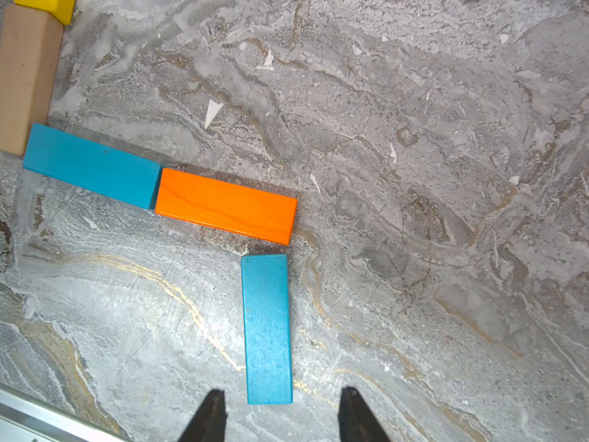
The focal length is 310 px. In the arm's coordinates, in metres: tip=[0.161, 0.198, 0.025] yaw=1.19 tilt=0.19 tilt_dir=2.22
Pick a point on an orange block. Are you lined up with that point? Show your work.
Orange block: at (255, 213)
Going straight down, the gripper lands at: (272, 266)
Gap right in the image ≈ -0.010 m
Gap up in the image ≈ 0.026 m
Image right, in the arm's axes = (cos(yaw), sin(yaw)) = (cos(1.19), sin(1.19)) = (0.372, 0.928)
Image up, in the arm's axes = (-sin(yaw), cos(yaw)) = (-0.928, 0.372)
Move = gap right × image right + gap up × image up = -0.010 × (0.372, 0.928) + 0.026 × (-0.928, 0.372) = (-0.028, 0.000) m
Target = tip + move = (0.161, 0.198) + (-0.028, 0.000) = (0.133, 0.198) m
Length of the move = √((-0.028)² + 0.000²) = 0.028 m
Lined up (within 0.02 m)? 0.028 ≥ 0.02, so no
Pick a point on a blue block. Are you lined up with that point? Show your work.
Blue block: at (101, 169)
Going straight down, the gripper lands at: (272, 266)
Gap right in the image ≈ -0.113 m
Gap up in the image ≈ 0.049 m
Image right, in the arm's axes = (cos(yaw), sin(yaw)) = (cos(1.19), sin(1.19)) = (0.372, 0.928)
Image up, in the arm's axes = (-sin(yaw), cos(yaw)) = (-0.928, 0.372)
Move = gap right × image right + gap up × image up = -0.113 × (0.372, 0.928) + 0.049 × (-0.928, 0.372) = (-0.088, -0.087) m
Target = tip + move = (0.161, 0.198) + (-0.088, -0.087) = (0.073, 0.111) m
Length of the move = √((-0.088)² + (-0.087)²) = 0.124 m
Lined up (within 0.02 m)? 0.124 ≥ 0.02, so no
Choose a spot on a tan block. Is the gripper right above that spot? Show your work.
Tan block: at (33, 30)
Going straight down, the gripper lands at: (272, 266)
Gap right in the image ≈ -0.156 m
Gap up in the image ≈ 0.132 m
Image right, in the arm's axes = (cos(yaw), sin(yaw)) = (cos(1.19), sin(1.19)) = (0.372, 0.928)
Image up, in the arm's axes = (-sin(yaw), cos(yaw)) = (-0.928, 0.372)
Move = gap right × image right + gap up × image up = -0.156 × (0.372, 0.928) + 0.132 × (-0.928, 0.372) = (-0.181, -0.096) m
Target = tip + move = (0.161, 0.198) + (-0.181, -0.096) = (-0.020, 0.102) m
Length of the move = √((-0.181)² + (-0.096)²) = 0.205 m
Lined up (within 0.02 m)? 0.205 ≥ 0.02, so no
